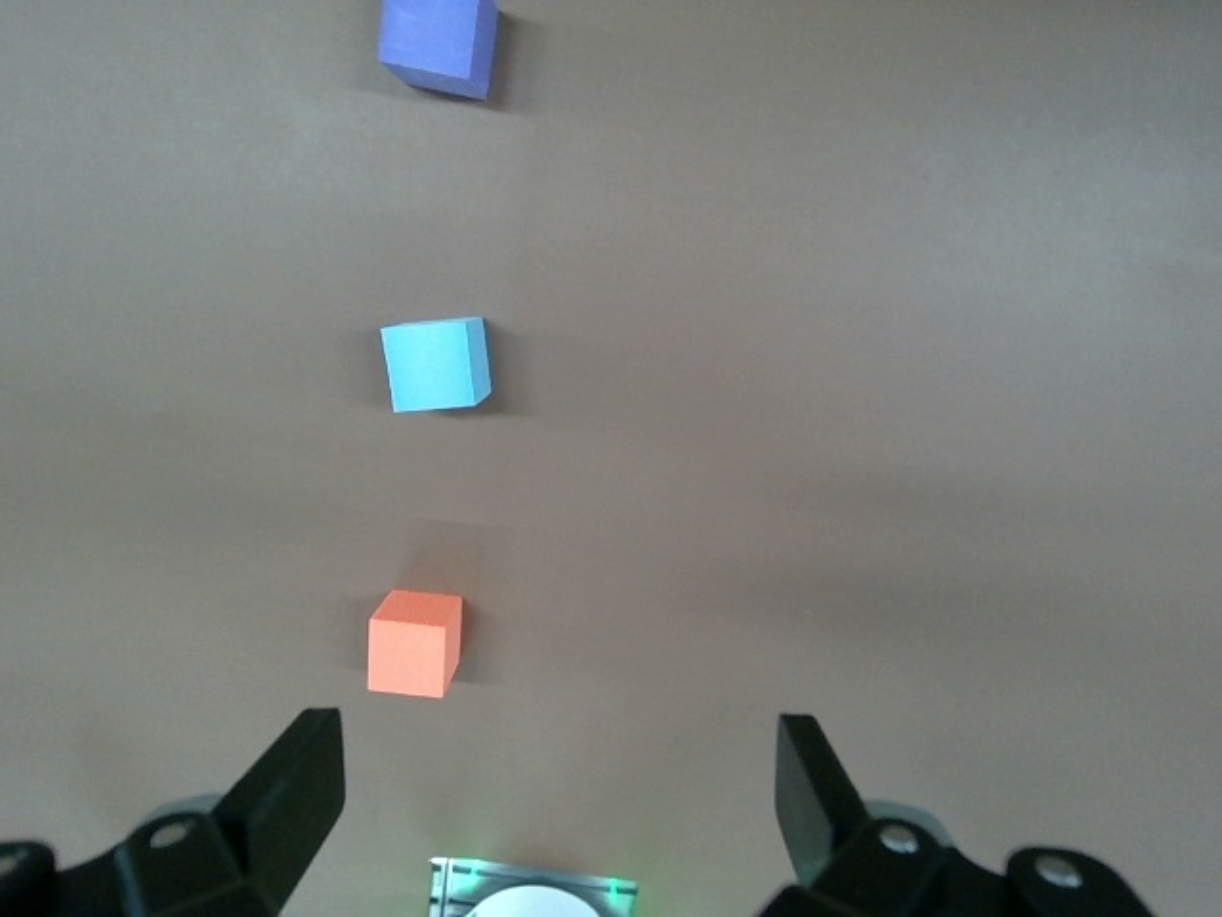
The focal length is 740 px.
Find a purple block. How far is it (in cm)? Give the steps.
Position in the image: (438, 44)
Endpoints: (379, 50), (495, 50)
Span in the image = 495 − 379 = 116 px
Physical span ≈ 7.8 cm
Distance from the camera = focal length × physical span ÷ span in the image = 740 × 7.8 ÷ 116 = 49.8 cm
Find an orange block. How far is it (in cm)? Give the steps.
Position in the image: (415, 642)
Endpoints: (410, 696), (418, 593)
Span in the image = √((418 − 410)² + (696 − 593)²) = 103 px
Physical span ≈ 8.2 cm
Distance from the camera = focal length × physical span ÷ span in the image = 740 × 8.2 ÷ 103 = 58.9 cm
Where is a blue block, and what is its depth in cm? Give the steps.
Position in the image: (434, 362)
Endpoints: (432, 322), (441, 410)
Span in the image = √((441 − 432)² + (410 − 322)²) = 88 px
Physical span ≈ 6.1 cm
Distance from the camera = focal length × physical span ÷ span in the image = 740 × 6.1 ÷ 88 = 51.3 cm
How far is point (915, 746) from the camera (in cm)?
66.1
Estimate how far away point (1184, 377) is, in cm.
57.5
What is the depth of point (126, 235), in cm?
55.7
